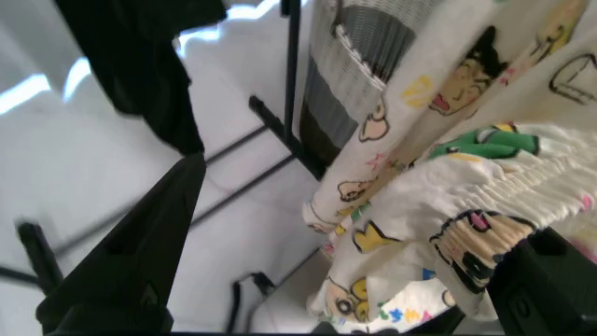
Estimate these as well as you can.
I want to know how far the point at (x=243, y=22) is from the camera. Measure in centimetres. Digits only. 126.2
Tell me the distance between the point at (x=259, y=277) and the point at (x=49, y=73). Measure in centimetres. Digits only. 101.2
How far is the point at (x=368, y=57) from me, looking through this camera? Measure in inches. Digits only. 38.3
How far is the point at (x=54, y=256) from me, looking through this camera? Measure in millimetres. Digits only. 750
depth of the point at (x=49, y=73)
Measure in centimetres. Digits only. 100.6
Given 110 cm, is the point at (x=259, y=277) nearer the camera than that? Yep.
